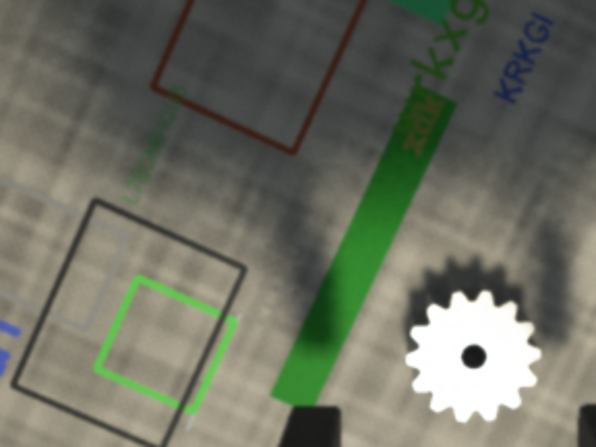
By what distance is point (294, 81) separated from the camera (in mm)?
182

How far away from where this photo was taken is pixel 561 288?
0.595 feet

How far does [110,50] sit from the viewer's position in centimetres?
18.6

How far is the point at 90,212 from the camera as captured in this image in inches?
7.57

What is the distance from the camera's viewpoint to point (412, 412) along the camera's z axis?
190mm

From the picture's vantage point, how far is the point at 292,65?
18.2 cm

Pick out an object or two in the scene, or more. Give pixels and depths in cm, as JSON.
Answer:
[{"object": "gear", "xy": [477, 367], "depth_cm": 17.5}]

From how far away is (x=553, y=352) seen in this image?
0.184 metres
